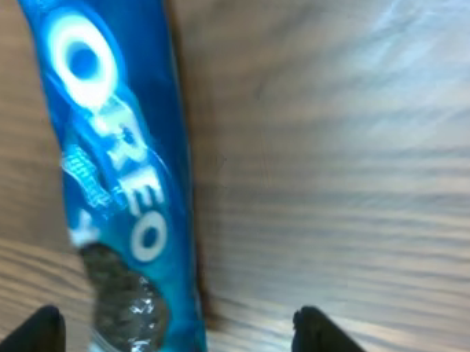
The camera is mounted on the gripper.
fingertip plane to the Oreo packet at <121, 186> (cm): 6.3
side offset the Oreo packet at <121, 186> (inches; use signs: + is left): 0.7
